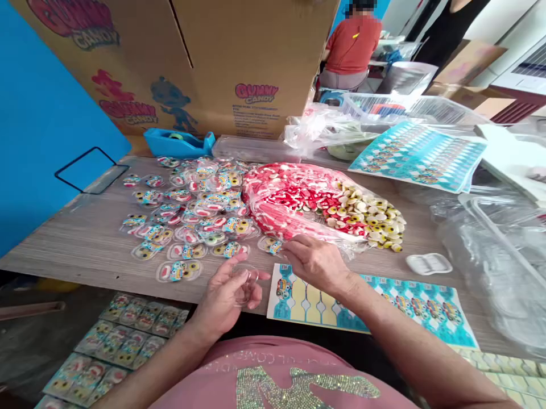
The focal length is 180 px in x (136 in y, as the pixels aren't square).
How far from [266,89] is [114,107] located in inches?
18.77

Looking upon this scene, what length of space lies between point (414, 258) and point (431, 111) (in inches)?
35.58

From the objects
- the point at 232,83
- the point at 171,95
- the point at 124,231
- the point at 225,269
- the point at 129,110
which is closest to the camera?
the point at 225,269

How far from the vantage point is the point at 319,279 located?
26.1cm

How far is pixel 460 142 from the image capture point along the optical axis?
21.41 inches

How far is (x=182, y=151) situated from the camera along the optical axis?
0.540 m

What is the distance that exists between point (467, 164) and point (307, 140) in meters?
0.384

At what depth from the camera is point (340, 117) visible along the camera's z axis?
0.640m

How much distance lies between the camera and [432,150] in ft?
1.609

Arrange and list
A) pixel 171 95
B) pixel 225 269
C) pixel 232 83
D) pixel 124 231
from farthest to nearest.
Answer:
pixel 171 95, pixel 232 83, pixel 124 231, pixel 225 269

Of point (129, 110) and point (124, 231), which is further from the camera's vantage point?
point (129, 110)

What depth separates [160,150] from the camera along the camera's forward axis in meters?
0.537

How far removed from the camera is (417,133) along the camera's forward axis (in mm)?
545

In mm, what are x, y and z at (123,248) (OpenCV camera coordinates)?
(-315, 122, 354)

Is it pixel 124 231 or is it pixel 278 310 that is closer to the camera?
pixel 278 310

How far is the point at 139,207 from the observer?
421 mm

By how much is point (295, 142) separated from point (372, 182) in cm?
30.1

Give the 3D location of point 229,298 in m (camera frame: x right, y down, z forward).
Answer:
(-0.062, 0.175, 0.247)

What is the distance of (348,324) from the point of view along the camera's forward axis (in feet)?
1.013

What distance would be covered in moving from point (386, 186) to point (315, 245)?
0.445m

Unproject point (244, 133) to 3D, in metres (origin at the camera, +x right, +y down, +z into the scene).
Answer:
(-0.095, -0.304, 0.580)

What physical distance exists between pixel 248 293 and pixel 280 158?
487mm

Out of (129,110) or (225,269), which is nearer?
(225,269)
